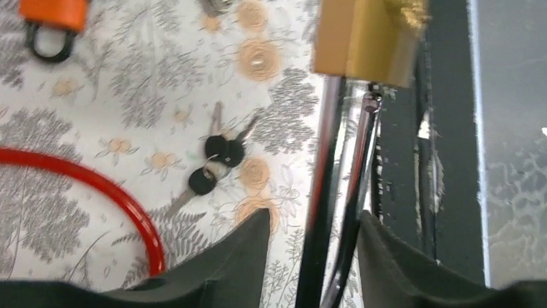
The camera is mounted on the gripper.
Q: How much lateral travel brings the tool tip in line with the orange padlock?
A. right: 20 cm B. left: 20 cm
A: B
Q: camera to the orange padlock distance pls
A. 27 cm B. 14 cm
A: A
